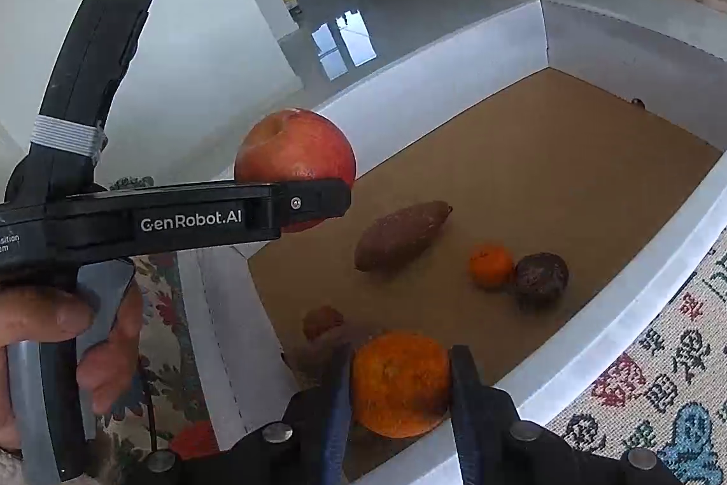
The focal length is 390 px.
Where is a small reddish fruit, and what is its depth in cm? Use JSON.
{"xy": [321, 322], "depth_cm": 29.0}
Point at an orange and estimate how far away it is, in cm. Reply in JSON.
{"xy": [398, 383], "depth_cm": 11.0}
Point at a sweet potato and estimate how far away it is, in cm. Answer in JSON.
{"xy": [398, 232], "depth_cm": 31.5}
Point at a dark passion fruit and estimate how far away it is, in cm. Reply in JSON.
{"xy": [542, 278], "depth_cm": 25.2}
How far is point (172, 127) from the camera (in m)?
1.626
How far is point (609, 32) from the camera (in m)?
0.323
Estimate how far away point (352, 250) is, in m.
0.355
